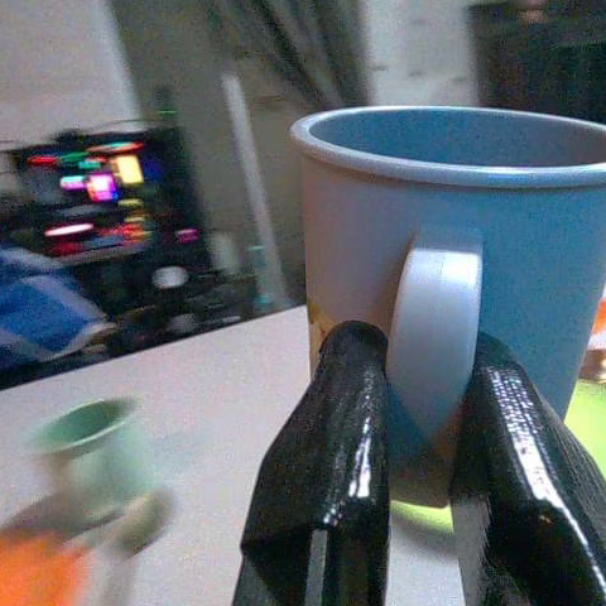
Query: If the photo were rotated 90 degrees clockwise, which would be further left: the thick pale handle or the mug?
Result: the mug
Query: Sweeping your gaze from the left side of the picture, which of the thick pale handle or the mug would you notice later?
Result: the thick pale handle
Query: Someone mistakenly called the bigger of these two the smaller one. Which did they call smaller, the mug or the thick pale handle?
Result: the mug
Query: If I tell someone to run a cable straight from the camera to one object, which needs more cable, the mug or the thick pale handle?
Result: the mug
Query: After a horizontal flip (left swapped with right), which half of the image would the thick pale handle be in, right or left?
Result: left
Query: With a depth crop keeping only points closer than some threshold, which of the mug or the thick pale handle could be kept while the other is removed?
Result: the thick pale handle
